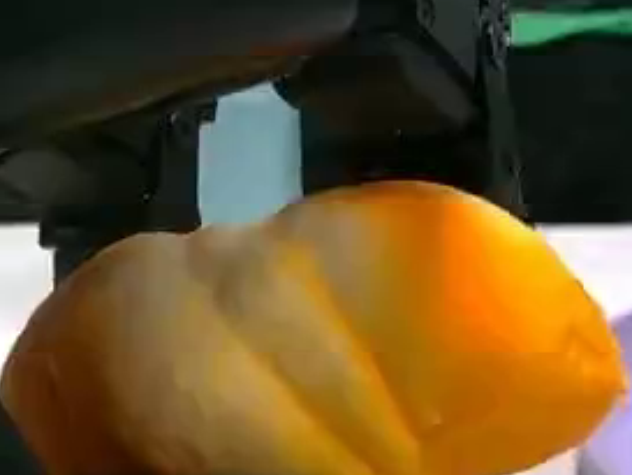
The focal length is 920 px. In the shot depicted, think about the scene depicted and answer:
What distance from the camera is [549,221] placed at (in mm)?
780

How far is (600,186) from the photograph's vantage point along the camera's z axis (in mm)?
770

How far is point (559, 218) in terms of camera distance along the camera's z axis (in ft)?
2.56

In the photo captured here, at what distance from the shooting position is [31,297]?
460 millimetres

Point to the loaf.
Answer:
[316, 339]
